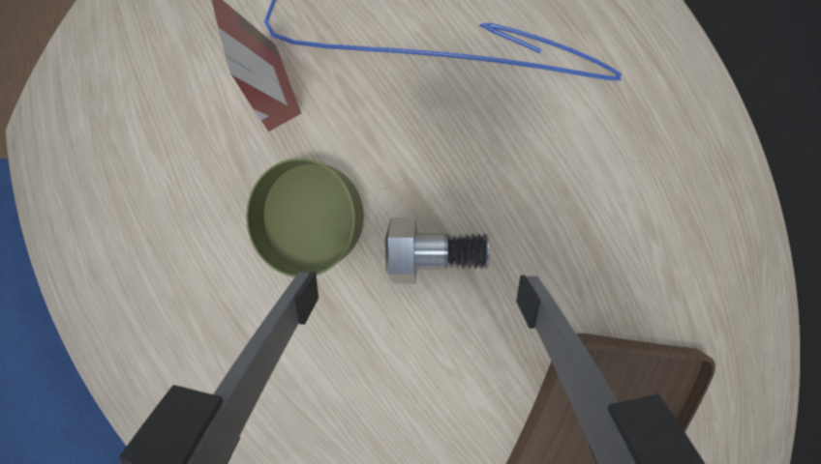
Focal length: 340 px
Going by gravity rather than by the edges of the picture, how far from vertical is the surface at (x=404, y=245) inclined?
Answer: 90 degrees
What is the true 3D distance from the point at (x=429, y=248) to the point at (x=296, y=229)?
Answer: 8.1 cm
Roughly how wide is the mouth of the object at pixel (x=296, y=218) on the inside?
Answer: 6.3 cm
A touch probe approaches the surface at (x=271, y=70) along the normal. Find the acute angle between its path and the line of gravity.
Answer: 90 degrees
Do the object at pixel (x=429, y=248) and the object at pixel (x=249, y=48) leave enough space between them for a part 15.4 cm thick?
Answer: no
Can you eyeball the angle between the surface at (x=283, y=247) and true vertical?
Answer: 89 degrees
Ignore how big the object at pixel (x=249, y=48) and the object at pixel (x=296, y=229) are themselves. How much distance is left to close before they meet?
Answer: 2.9 cm
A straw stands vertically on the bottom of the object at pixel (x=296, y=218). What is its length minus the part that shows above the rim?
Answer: 1.8 cm
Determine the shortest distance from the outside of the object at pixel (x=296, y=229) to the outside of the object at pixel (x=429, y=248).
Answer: 1.7 cm
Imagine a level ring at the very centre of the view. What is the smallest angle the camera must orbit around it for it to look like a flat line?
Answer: 82 degrees
